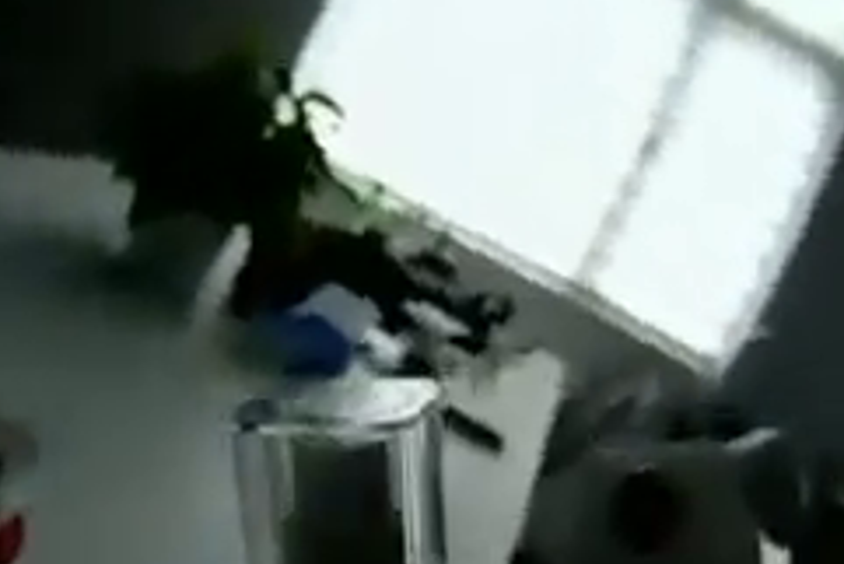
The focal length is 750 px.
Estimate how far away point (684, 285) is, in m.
2.074
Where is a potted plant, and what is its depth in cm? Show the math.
Pixel: (218, 145)
Edges: (134, 190), (322, 147)
Size in pixels = √((322 − 134)² + (190 − 147)²) = 193 px
Real size ≈ 27.4 cm
Distance = focal length × real size / size in pixels = 750 × 27.4 / 193 = 106.5 cm
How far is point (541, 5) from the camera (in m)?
2.153
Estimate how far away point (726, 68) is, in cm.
196.1
